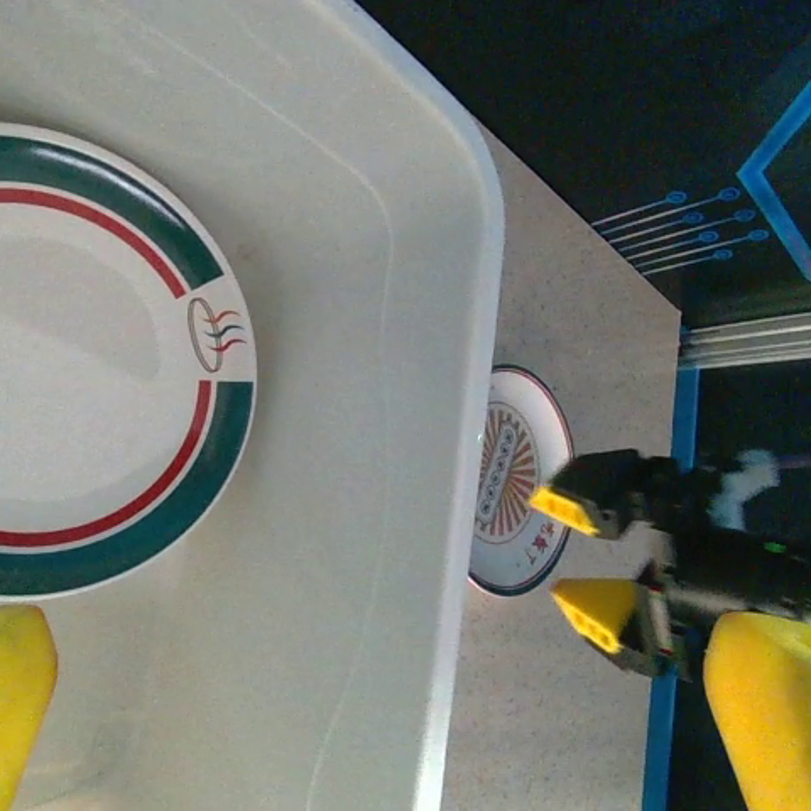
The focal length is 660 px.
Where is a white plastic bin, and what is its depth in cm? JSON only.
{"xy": [394, 321], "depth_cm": 27.2}
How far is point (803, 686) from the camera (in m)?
0.073
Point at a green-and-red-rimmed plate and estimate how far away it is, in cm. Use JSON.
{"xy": [21, 355], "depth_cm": 26.4}
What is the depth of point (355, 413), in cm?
27.6
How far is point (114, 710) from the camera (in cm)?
31.4
